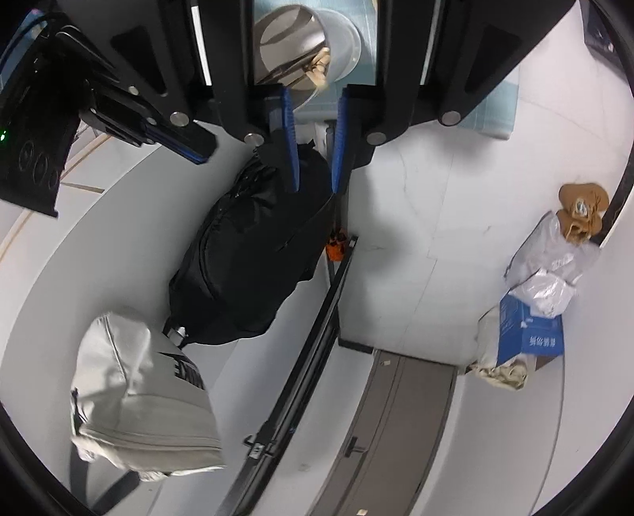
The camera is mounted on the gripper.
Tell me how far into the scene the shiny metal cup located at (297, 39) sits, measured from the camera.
Approximately 0.177 m
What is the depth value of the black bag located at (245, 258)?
Approximately 0.371 m
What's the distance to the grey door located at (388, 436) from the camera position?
Approximately 1.538 m
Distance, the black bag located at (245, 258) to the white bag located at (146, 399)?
Approximately 0.255 m
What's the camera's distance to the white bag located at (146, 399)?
Approximately 0.170 m
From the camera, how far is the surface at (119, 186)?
Approximately 0.253 m
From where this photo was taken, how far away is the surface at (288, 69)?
Approximately 0.177 m
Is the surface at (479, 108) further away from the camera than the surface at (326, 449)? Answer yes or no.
No
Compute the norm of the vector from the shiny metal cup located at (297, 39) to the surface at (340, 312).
Approximately 1.766 m
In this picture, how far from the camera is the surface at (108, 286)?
Approximately 0.257 m
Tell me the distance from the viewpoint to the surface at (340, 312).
Approximately 1.783 m
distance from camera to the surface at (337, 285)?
Approximately 0.948 m
